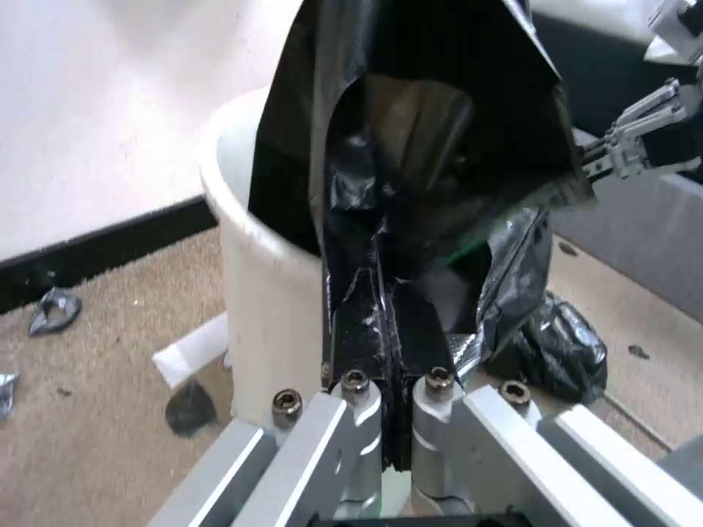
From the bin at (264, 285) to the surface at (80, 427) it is 13.0 inches.
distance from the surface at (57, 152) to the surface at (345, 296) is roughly 19.1 inches
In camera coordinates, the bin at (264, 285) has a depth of 8.2 inches.
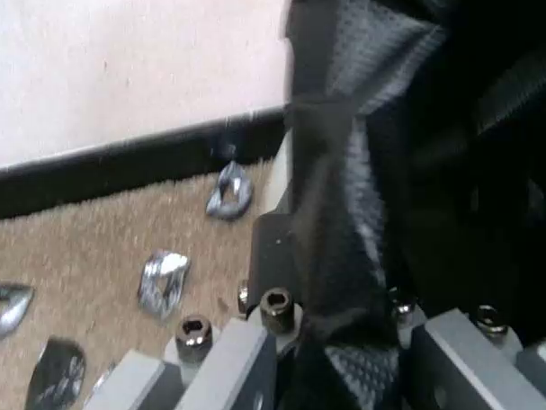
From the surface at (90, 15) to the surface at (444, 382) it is 16.5 inches.
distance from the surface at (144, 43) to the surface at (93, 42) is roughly 1.9 inches
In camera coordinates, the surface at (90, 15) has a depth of 16.3 inches.
